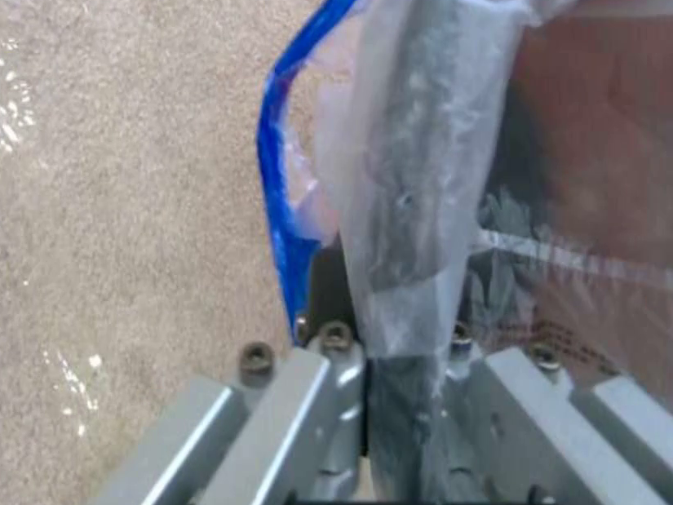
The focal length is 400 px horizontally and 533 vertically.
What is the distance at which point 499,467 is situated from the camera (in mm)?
81

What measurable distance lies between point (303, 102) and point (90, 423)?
0.255m

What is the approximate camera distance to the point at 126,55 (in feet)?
0.964

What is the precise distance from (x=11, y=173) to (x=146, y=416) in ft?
0.561

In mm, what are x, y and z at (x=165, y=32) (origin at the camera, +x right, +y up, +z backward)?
(-130, 125, -295)

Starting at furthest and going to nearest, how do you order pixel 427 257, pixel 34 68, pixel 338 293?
pixel 34 68 → pixel 338 293 → pixel 427 257

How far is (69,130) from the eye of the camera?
0.294m

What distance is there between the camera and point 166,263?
1.012ft

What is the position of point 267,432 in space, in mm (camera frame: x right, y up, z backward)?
(-12, -24, -71)

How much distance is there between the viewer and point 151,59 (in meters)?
0.296

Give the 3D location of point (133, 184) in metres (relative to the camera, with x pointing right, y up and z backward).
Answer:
(-0.156, 0.039, -0.301)

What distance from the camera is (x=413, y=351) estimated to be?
0.293ft

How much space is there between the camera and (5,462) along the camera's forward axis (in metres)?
0.309

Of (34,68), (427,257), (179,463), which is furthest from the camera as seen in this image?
(34,68)

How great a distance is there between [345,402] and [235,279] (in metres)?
0.237

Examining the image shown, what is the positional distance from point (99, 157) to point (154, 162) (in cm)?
4.1

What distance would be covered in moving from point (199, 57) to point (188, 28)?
0.018 metres

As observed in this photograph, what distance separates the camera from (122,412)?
1.031ft

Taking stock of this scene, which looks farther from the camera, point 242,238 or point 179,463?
point 242,238

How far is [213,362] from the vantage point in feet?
1.043

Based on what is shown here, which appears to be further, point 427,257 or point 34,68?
point 34,68

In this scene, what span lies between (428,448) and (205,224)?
0.835ft

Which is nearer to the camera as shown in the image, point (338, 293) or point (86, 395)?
point (338, 293)
